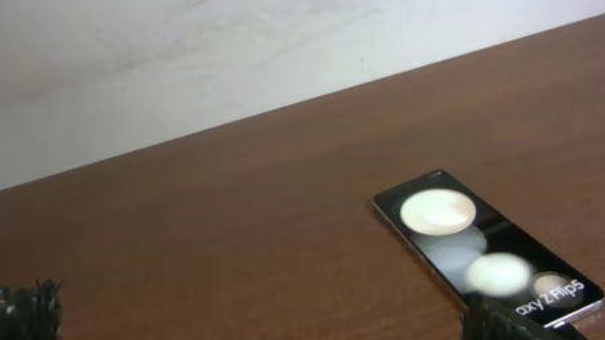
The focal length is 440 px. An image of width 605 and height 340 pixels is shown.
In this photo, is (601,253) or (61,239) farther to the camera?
(61,239)

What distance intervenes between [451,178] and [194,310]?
0.243m

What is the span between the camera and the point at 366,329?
0.289m

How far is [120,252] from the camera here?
42.5 centimetres

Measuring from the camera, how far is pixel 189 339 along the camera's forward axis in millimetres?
315

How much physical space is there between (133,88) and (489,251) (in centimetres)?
48.2

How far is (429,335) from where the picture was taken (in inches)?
10.86

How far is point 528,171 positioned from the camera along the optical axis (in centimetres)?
38.2

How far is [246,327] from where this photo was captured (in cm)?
31.3

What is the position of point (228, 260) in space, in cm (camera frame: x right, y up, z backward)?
(-6.4, -7.8, -37.7)

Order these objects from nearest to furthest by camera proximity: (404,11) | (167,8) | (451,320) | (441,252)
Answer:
(451,320) → (441,252) → (167,8) → (404,11)

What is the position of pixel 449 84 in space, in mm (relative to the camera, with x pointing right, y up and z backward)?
(180, 105, -555)

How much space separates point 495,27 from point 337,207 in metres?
0.382

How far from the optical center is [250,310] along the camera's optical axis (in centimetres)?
32.5

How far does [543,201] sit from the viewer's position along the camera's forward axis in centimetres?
34.9

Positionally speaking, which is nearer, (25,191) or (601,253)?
(601,253)

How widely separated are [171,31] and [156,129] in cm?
14.2

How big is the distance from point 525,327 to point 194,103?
57.4 cm

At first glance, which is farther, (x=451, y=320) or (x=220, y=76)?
(x=220, y=76)

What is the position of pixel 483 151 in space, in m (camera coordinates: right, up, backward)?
(0.167, 0.018, -0.422)

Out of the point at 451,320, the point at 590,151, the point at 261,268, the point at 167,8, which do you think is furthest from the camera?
the point at 167,8

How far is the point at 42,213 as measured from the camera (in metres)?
0.537

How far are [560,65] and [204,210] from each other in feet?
1.429
